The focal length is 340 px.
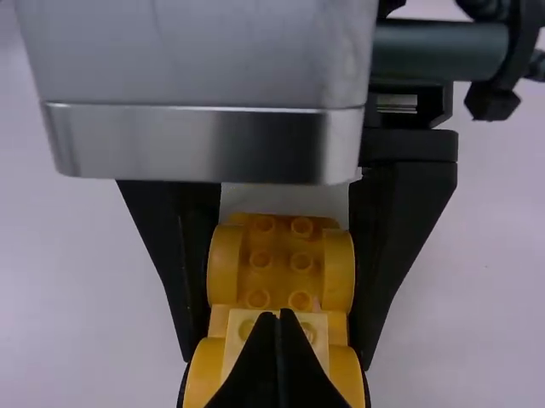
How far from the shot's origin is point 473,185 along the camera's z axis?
0.181m

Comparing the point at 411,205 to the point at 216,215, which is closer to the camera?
the point at 411,205

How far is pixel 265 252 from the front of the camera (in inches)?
4.77

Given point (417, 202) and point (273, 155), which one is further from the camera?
point (417, 202)

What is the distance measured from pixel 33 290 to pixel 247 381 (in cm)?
13.7

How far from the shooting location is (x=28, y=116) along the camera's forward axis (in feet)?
0.687

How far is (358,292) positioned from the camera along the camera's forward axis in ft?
0.388

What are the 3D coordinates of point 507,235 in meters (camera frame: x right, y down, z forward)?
(0.116, 0.014, 0.164)

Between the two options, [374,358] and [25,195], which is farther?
[25,195]

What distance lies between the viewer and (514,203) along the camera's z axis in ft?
0.572

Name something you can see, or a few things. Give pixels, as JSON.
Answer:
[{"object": "pale brick", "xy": [236, 344]}]

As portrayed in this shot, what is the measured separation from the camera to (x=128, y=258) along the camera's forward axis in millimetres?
157

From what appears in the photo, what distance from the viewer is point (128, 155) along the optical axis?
6.4 cm

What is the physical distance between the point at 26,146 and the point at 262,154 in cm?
19.8

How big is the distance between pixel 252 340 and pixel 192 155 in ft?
0.139

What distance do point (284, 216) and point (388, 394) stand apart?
79 mm

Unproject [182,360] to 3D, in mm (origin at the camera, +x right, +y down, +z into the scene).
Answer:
(-36, 61, 133)

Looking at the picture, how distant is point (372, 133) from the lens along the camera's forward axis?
93mm
